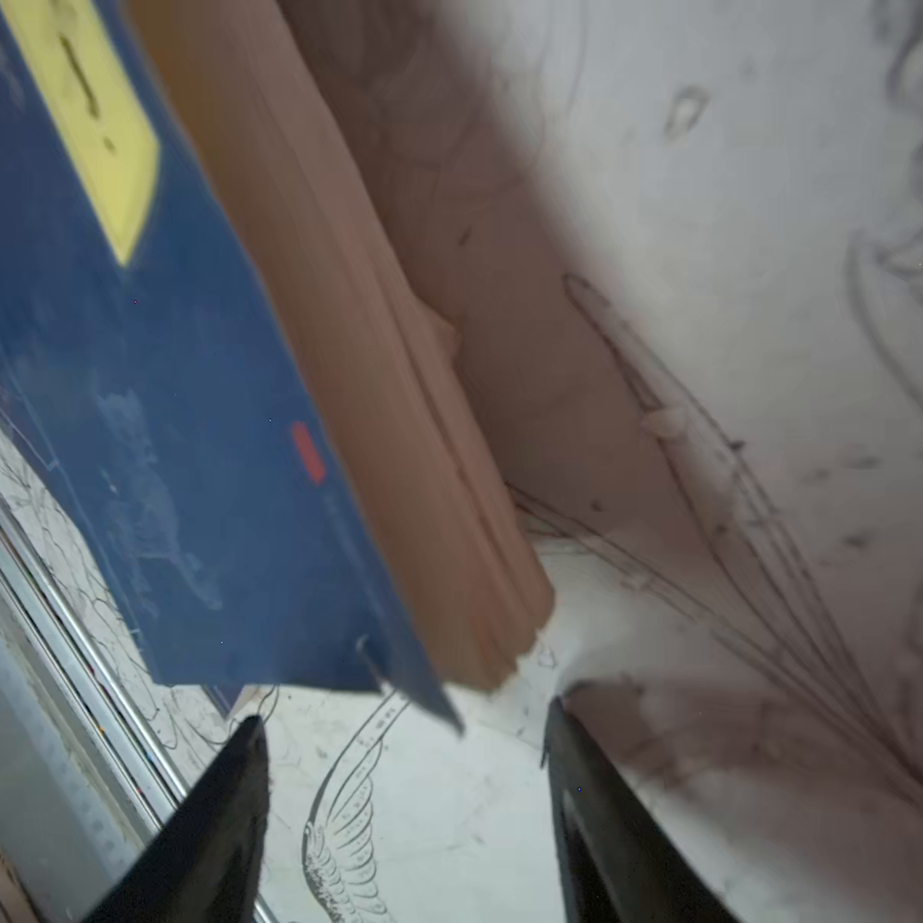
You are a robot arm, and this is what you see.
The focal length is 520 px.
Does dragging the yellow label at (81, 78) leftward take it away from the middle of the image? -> Yes
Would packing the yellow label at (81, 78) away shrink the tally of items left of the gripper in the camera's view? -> Yes
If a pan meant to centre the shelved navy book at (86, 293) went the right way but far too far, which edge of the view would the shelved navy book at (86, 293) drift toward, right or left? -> Right
